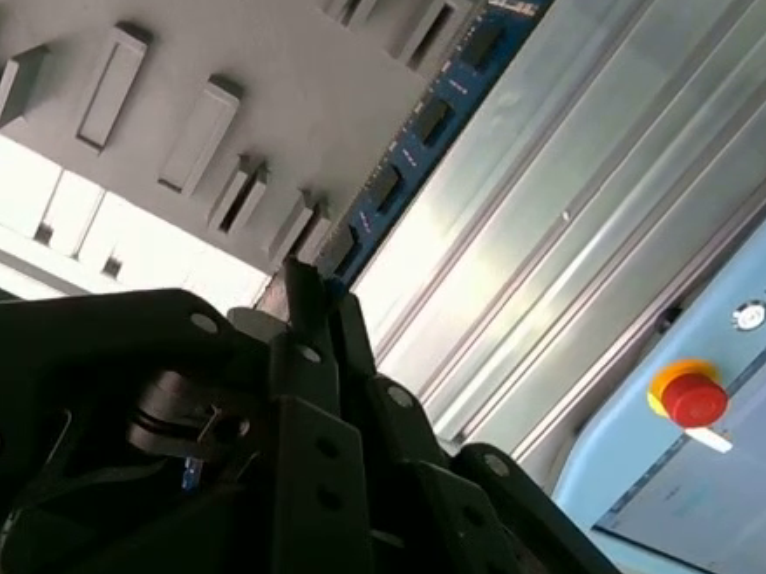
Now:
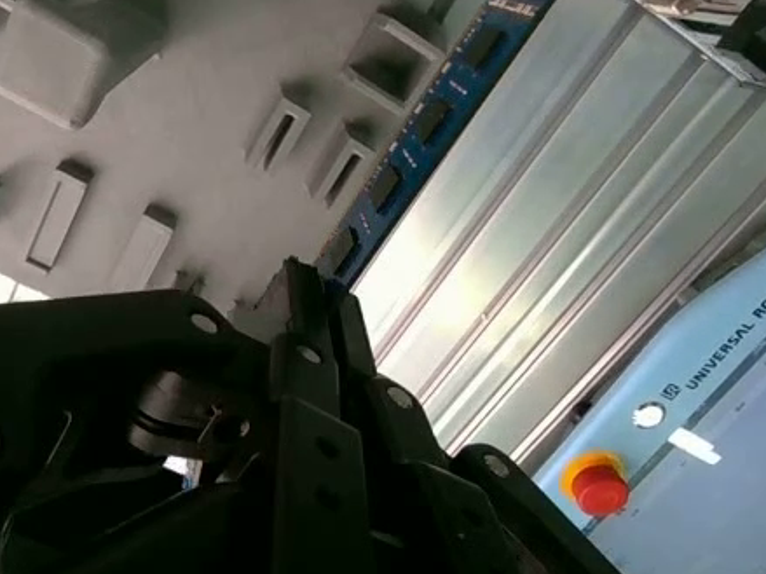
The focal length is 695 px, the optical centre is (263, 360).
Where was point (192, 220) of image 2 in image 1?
[260, 95]
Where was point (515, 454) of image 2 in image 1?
[592, 372]
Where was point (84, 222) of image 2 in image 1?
[140, 96]
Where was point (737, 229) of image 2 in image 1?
out of view
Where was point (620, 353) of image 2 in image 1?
[713, 253]
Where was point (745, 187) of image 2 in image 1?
out of view
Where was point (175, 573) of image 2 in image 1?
on the gripper
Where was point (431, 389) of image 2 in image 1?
[507, 296]
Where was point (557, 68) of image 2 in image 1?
out of view
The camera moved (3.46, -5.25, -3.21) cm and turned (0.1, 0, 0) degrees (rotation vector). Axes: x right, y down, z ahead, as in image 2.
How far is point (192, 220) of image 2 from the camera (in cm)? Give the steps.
Same point in image 1: (260, 95)
Lens distortion: small
Corrected for the turn = (260, 95) rotated by (-0.1, 0, 0) degrees = (260, 96)
Parallax in y = 96 − 220 = -124 px
Pixels from centre = 96 − 360 = -264 px
Depth = (focal length × move down − pixels from centre × move ahead) ÷ parallax = (695 × (-5.25) − (-264) × (-3.21)) ÷ (-124) = (-3648.75 − 847.44) ÷ (-124) = -4496.19 ÷ (-124) = 36.3 cm
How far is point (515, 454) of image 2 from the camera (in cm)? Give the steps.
Same point in image 1: (592, 372)
Lens distortion: small
Corrected for the turn = (592, 372) rotated by (-0.1, 0, 0) degrees = (592, 373)
Parallax in y = 373 − 454 = -81 px
Pixels from centre = 373 − 360 = 13 px
Depth = (focal length × move down − pixels from centre × move ahead) ÷ parallax = (695 × (-5.25) − 13 × (-3.21)) ÷ (-81) = (-3648.75 − (-41.73)) ÷ (-81) = -3607.02 ÷ (-81) = 44.5 cm
